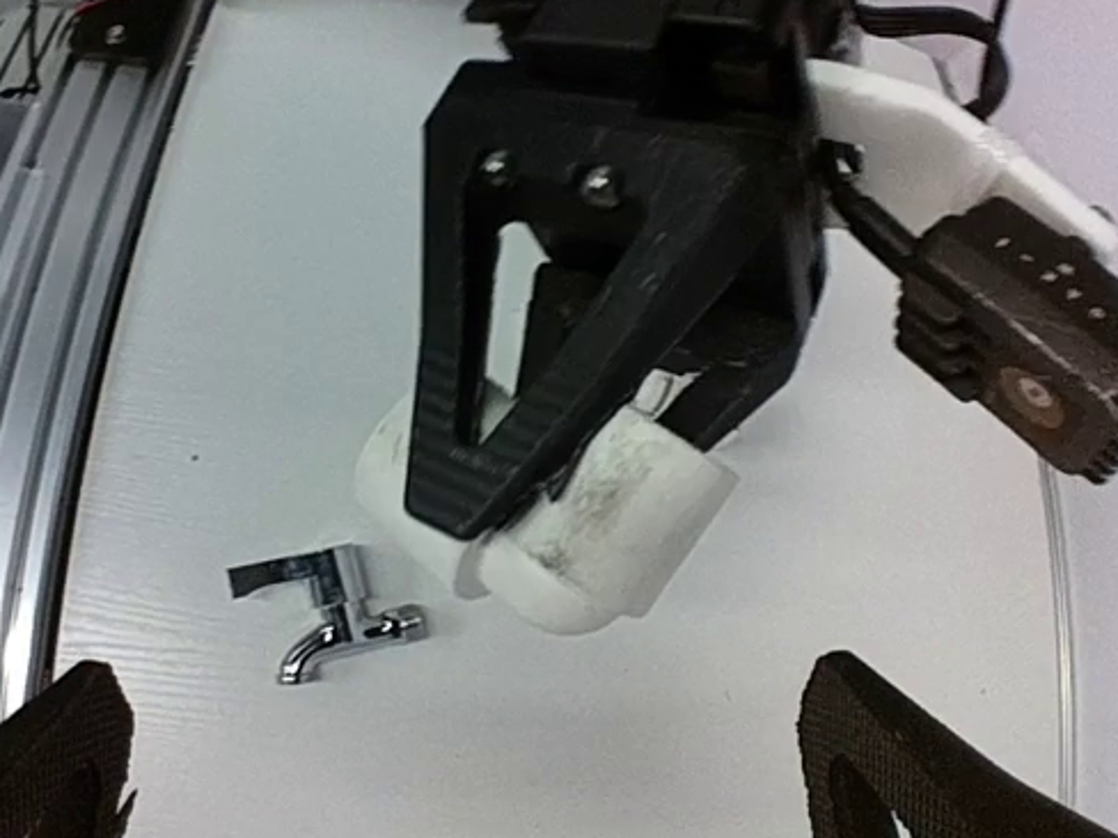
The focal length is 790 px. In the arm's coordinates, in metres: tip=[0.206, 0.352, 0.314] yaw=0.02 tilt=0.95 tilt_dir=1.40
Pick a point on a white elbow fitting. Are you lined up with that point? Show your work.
White elbow fitting: at (619, 523)
Spot straight below the gripper: (314, 681)
Error right in the image ≈ 0.026 m
Error up in the image ≈ 0.027 m
Image right, in the arm's axes = (cos(yaw), sin(yaw)) = (cos(0.02), sin(0.02)) = (1.000, 0.020)
Image up, in the arm's axes = (-sin(yaw), cos(yaw)) = (-0.020, 1.000)
Move = error right · image right + error up · image up = 0.026 · (1.000, 0.020) + 0.027 · (-0.020, 1.000) = (0.025, 0.028) m
Target = tip + move = (0.206, 0.352) + (0.025, 0.028) = (0.231, 0.380) m
Length of the move = √(0.025² + 0.028²) = 0.038 m
Lined up (within 0.02 m)? 0.038 ≥ 0.02, so no
